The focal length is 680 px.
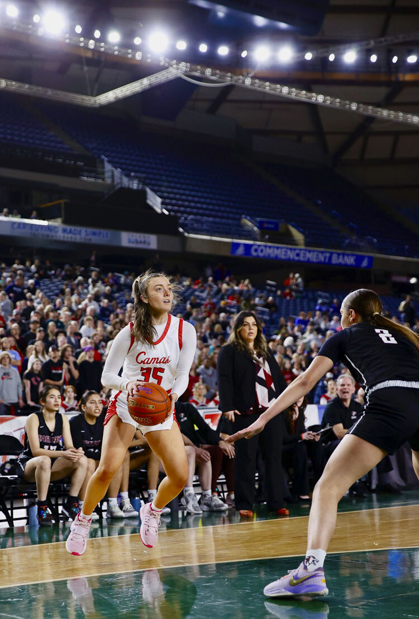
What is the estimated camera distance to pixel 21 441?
846 centimetres

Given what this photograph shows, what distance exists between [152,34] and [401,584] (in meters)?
22.9

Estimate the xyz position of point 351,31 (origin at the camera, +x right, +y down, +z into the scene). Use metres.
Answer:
(6.66, -13.03, 31.80)

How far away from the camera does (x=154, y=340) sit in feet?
15.6

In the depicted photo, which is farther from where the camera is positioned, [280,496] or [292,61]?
[292,61]

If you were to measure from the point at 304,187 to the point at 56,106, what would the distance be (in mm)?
13559

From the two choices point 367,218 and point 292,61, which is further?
point 367,218

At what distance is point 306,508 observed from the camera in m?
7.93

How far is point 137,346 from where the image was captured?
4758mm

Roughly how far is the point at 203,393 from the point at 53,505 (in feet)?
11.6

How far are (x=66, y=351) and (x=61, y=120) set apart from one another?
2345 centimetres

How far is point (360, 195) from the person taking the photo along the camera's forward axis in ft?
125

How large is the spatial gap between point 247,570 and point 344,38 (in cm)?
3158

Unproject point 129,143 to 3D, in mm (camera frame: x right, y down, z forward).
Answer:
(-3866, -7989, 32719)

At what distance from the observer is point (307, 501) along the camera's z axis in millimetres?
8633

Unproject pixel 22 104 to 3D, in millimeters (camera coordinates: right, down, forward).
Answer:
(-8729, -9590, 31688)

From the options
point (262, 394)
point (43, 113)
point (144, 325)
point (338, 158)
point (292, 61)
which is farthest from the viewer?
point (338, 158)

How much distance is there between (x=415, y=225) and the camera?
3719cm

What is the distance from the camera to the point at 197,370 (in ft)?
42.9

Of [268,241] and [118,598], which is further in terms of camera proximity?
[268,241]

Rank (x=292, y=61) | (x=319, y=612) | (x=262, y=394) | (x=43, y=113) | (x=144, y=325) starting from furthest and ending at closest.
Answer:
(x=43, y=113), (x=292, y=61), (x=262, y=394), (x=144, y=325), (x=319, y=612)

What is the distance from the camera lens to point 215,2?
24828 mm

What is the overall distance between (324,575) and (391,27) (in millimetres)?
32015
